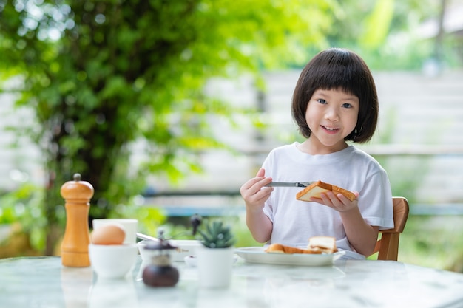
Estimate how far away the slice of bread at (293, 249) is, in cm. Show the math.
Edges: (266, 248), (322, 252)
Physical size ≈ 9.2 cm
Size in pixels = √((322 - 266)² + (252 - 248)²) = 56 px
Focal length ≈ 1060 px
Distance = focal length × physical size / size in pixels = 1060 × 9.2 / 56 = 174.1 cm
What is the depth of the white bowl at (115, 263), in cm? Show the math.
Edges: (89, 257), (136, 257)
Physical size ≈ 7.2 cm
Size in pixels = 136 - 89 = 47 px
Distance = focal length × physical size / size in pixels = 1060 × 7.2 / 47 = 162.4 cm
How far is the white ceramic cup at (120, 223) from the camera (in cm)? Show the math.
Edges: (92, 231), (137, 232)
Physical size ≈ 7.5 cm
Size in pixels = √((137 - 92)² + (232 - 231)²) = 45 px
Distance = focal length × physical size / size in pixels = 1060 × 7.5 / 45 = 176.7 cm
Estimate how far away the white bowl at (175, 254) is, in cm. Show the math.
Edges: (137, 245), (201, 244)
Physical size ≈ 10.8 cm
Size in pixels = √((201 - 137)² + (245 - 244)²) = 64 px
Distance = focal length × physical size / size in pixels = 1060 × 10.8 / 64 = 178.9 cm
